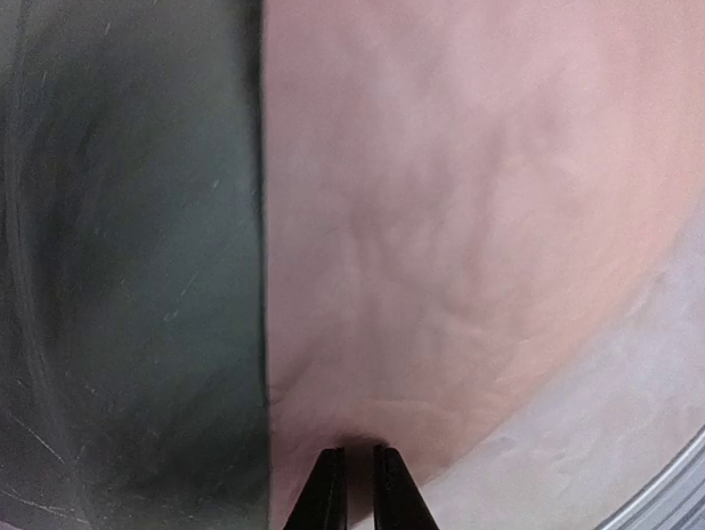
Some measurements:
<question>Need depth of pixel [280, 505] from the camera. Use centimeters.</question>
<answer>10.0 cm</answer>
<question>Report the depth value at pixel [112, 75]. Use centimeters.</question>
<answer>7.1 cm</answer>
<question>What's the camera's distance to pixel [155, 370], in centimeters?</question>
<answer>8.5 cm</answer>
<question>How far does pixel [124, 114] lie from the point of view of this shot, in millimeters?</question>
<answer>73 mm</answer>
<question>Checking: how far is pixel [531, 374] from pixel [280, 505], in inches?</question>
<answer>3.1 in</answer>
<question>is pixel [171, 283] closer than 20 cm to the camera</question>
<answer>yes</answer>
